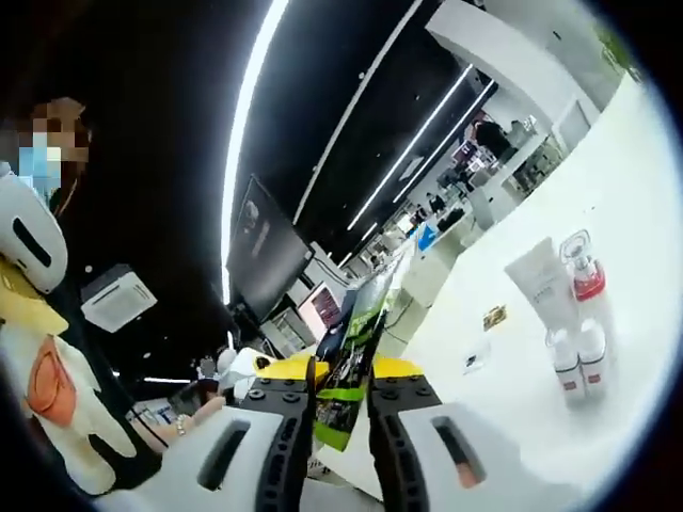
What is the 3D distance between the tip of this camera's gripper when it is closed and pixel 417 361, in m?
0.531

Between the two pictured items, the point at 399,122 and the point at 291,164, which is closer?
the point at 291,164

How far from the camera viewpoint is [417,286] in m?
2.931

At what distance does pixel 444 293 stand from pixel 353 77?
8.331 ft

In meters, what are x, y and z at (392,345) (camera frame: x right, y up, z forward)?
(0.760, -1.269, 2.988)

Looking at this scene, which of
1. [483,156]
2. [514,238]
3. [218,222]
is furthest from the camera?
[483,156]

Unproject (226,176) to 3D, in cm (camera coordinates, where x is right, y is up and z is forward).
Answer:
(-106.7, 76.0, 186.4)

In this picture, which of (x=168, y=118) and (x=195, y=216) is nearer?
(x=168, y=118)

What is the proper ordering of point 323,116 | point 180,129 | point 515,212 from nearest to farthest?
1. point 515,212
2. point 180,129
3. point 323,116

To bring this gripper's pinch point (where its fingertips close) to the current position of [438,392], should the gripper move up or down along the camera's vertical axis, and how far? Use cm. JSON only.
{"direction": "down", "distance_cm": 21.9}

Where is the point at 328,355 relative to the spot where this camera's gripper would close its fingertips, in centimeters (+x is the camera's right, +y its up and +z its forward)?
(-2.0, -2.4, 4.0)

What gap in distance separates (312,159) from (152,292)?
2.885m

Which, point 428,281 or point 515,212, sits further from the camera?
point 428,281

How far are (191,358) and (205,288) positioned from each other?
1998mm

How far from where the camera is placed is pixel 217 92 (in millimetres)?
1276

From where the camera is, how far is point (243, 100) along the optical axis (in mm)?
1301

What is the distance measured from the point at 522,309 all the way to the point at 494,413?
23.8 centimetres

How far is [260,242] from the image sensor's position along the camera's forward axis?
2.612 ft

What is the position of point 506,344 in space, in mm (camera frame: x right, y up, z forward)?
(313, -164, 312)

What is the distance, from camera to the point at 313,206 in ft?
13.777

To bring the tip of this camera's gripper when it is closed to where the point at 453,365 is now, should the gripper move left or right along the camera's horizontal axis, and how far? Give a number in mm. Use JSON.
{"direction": "right", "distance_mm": 238}

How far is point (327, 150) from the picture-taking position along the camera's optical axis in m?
2.922

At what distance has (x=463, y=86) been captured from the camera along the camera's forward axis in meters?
3.407

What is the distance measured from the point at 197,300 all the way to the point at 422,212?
16.153ft

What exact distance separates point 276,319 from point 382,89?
5.212m

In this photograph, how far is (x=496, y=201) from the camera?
5.927ft

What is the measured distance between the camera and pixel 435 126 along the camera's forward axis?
4321 mm
